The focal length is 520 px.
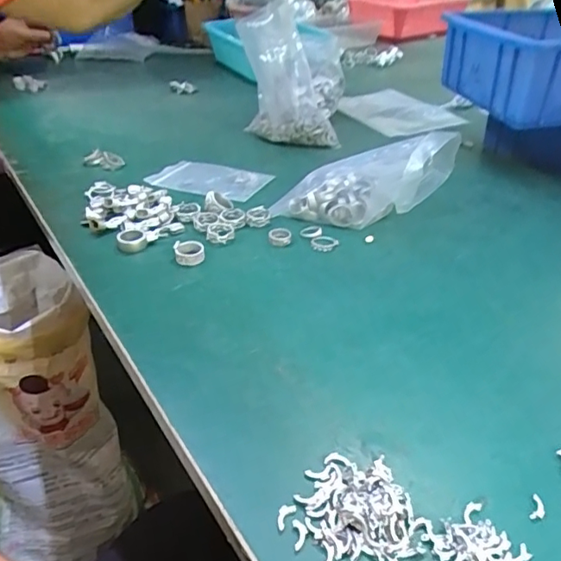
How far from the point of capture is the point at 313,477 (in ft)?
0.883

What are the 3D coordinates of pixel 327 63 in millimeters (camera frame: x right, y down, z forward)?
(70, -322, 775)

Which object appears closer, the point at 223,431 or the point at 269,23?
the point at 223,431

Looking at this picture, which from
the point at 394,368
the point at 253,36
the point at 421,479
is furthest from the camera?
the point at 253,36

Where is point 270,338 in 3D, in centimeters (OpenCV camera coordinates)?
(-0.7, 4.0, 36.0)

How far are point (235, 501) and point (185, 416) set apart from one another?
2.39 inches

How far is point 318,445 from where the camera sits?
0.938 feet

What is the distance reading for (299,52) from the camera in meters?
0.695

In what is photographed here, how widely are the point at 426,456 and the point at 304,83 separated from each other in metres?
0.562

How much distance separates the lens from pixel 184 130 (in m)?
0.792

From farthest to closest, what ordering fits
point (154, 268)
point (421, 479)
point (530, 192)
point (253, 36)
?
1. point (253, 36)
2. point (530, 192)
3. point (154, 268)
4. point (421, 479)

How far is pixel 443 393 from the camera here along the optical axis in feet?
1.061

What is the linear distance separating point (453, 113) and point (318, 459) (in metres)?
0.694

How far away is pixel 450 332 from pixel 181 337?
0.190 m

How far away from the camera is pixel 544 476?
0.890 feet

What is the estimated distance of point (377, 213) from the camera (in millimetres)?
493

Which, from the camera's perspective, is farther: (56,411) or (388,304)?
(56,411)

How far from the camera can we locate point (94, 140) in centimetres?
65.7

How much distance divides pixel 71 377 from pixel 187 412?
0.491 meters

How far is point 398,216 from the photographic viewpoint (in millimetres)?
505

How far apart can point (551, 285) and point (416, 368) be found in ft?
0.550

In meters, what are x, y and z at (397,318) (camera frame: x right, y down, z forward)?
(0.086, 0.028, 0.382)

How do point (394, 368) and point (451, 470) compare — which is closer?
point (451, 470)
